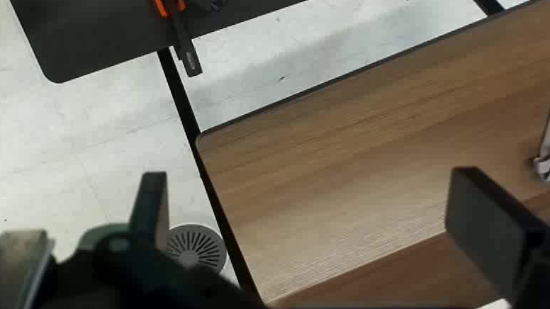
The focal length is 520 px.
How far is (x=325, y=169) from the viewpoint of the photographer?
2.298ft

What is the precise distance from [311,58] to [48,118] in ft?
2.432

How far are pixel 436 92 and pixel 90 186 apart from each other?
104.7 cm

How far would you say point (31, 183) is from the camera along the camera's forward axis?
1.379 meters

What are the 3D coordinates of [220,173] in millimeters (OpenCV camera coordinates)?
(-70, 25, 669)

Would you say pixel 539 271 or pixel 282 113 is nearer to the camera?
pixel 539 271

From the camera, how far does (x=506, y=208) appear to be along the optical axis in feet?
0.453

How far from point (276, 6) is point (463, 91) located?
0.275 metres

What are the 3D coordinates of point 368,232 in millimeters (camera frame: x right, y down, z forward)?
(131, 110, 762)

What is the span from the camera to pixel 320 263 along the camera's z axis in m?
0.765

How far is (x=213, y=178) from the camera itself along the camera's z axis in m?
0.670

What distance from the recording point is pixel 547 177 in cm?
77.9

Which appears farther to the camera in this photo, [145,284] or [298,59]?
[298,59]

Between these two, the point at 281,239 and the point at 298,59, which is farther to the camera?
the point at 298,59

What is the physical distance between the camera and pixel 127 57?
1.852 ft

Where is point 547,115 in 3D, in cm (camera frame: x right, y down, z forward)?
(36.8, -5.4, 74.7)

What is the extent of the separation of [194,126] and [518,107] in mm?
605

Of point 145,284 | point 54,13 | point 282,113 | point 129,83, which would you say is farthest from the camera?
point 129,83

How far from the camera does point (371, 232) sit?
0.763 m

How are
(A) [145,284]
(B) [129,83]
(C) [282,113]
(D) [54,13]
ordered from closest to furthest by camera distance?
(A) [145,284] → (D) [54,13] → (C) [282,113] → (B) [129,83]

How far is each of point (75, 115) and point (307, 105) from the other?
0.873 meters

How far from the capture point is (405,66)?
68.7 cm

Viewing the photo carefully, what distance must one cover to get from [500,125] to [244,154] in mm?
349
